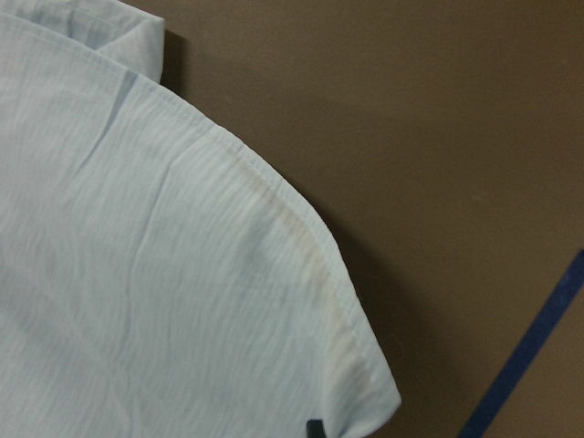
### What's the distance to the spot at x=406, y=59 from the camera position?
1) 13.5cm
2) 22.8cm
2

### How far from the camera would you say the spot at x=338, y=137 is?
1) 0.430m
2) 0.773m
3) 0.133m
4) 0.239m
4

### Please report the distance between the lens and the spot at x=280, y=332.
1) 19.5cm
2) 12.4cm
1

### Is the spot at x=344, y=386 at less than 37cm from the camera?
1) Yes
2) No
1

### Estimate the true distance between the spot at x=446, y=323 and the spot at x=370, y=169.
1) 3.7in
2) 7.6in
1

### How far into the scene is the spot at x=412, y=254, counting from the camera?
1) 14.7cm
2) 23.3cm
2

